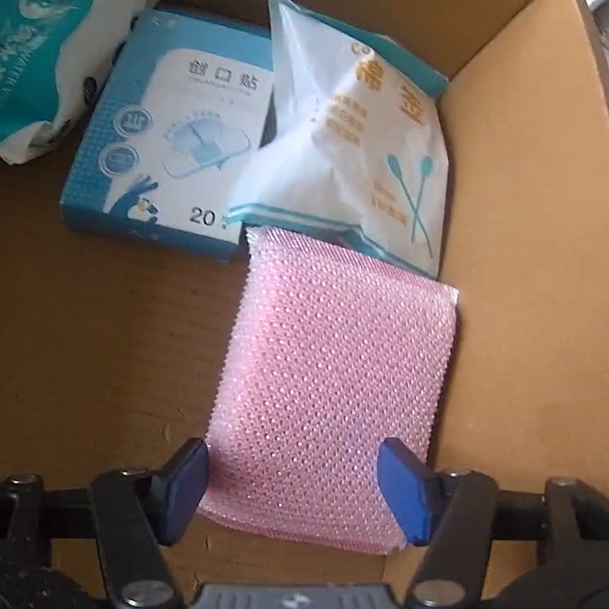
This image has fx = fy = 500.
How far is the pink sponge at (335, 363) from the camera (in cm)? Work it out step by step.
True size ~ 10.4 cm
Opposite edges: (297, 541), (359, 255)
Apparent size = sqrt((359 - 297)**2 + (541 - 255)**2) = 293 px
Depth = focal length * true size / apparent size = 500 * 10.4 / 293 = 17.7 cm
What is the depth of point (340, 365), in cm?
16.6
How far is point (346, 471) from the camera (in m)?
0.17
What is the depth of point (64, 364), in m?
0.17
